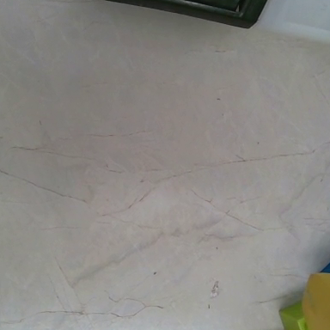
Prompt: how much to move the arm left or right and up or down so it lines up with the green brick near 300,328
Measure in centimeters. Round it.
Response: 11 centimetres right, 12 centimetres down

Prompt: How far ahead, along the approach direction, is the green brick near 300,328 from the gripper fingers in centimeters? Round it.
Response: 8 centimetres

